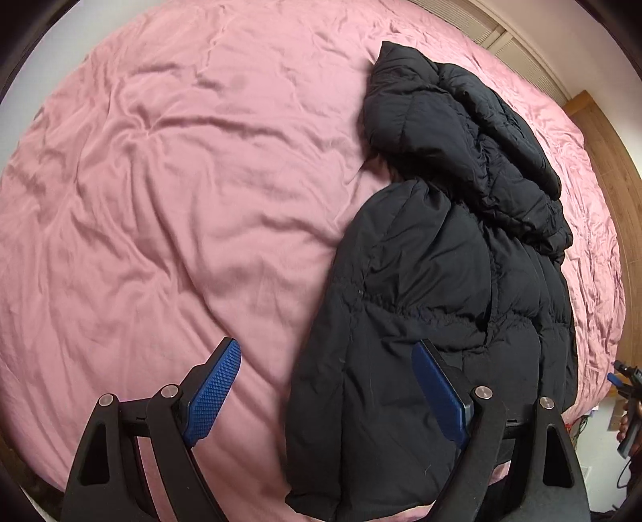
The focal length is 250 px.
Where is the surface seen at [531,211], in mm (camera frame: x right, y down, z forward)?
(263, -77, 227)

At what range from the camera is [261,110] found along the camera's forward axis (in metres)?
0.202

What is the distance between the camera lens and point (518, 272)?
22.1 cm

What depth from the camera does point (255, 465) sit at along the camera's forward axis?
0.142 m

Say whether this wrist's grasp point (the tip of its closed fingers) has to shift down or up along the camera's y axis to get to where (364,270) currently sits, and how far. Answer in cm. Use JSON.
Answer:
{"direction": "up", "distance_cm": 3.6}

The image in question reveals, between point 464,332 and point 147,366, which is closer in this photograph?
point 147,366

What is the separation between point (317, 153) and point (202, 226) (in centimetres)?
12.5

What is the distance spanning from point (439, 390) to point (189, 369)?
6.07 inches

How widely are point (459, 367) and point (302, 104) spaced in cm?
29.5

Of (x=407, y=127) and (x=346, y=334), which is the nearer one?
(x=346, y=334)

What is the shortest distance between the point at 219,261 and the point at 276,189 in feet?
0.245

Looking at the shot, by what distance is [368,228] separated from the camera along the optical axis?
0.190 meters

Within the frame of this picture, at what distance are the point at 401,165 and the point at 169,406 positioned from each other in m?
0.273

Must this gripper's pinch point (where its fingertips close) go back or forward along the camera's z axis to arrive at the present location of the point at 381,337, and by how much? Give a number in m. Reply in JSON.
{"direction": "forward", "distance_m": 0.030}

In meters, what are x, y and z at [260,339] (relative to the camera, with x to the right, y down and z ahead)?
(-0.046, 0.048, 0.165)

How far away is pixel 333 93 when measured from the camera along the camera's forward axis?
246 mm

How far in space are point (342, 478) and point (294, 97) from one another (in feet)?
1.174

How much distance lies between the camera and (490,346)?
17.6 centimetres

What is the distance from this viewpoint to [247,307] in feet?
0.543

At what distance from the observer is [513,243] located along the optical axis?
240 mm

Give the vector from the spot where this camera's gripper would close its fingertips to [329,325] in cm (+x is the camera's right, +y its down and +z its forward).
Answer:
(0.3, 0.1, 3.4)

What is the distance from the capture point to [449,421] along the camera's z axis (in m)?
0.063

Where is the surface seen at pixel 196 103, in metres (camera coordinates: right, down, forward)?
(-0.131, -0.170, 0.180)

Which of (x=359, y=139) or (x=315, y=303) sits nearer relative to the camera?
(x=315, y=303)

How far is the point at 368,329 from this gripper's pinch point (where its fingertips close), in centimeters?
4.1
